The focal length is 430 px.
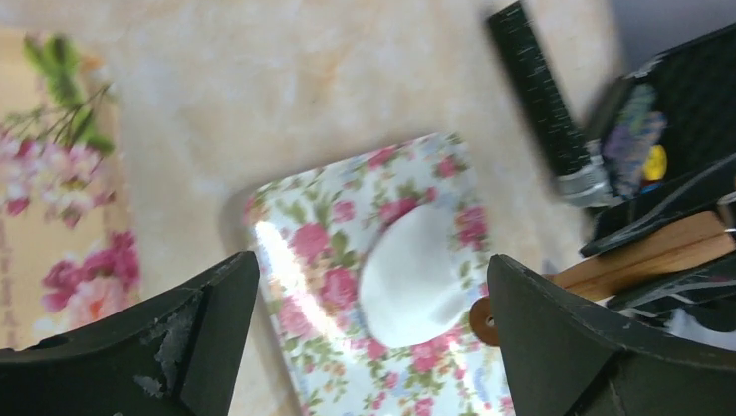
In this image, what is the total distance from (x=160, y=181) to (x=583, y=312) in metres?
0.222

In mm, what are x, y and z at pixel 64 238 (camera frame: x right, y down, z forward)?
(-147, 15, 207)

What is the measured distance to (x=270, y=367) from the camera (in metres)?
0.269

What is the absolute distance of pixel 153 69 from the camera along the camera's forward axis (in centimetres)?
24.1

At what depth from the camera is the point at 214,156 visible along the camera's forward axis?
25.9cm

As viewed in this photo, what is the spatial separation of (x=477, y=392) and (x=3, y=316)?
34.4 cm

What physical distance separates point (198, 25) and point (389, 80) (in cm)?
15.1

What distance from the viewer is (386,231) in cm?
32.9

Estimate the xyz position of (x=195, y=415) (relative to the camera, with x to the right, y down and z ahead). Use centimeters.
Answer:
(-4.0, 4.8, 9.8)

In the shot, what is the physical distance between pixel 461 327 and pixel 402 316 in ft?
0.244

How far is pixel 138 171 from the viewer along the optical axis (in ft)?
0.762

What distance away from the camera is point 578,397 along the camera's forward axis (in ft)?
0.268

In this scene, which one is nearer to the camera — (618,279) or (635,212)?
(618,279)

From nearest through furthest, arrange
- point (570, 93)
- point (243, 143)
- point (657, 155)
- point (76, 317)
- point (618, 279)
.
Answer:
point (76, 317) < point (618, 279) < point (243, 143) < point (570, 93) < point (657, 155)

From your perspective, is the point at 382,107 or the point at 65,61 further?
the point at 382,107

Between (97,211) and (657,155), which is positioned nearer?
(97,211)

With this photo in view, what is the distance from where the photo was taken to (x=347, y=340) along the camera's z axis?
0.303m

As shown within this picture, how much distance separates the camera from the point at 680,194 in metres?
0.246

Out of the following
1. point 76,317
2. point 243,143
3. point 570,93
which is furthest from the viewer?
point 570,93

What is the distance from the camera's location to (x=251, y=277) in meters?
0.140

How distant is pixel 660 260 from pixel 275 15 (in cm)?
27.7

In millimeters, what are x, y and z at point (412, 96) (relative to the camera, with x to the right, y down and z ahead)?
(38, -95, 365)
